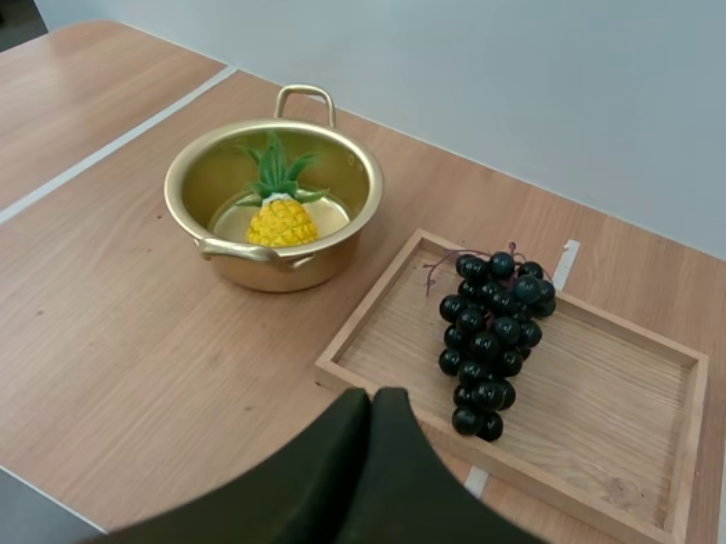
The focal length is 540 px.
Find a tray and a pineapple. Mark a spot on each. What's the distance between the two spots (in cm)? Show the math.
Tray: pixel (639, 406), depth ≈ 39.9 cm
Pineapple: pixel (281, 213), depth ≈ 41.8 cm
Difference across the image ≈ 31.0 cm
Depth difference = 41.8 - 39.9 = 1.9 cm
Total distance = √(difference across the image² + depth difference²) = √(31.0² + 1.9²) = 31.1 cm
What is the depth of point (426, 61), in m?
0.53
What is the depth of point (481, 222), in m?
0.52
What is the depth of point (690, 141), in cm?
47.0
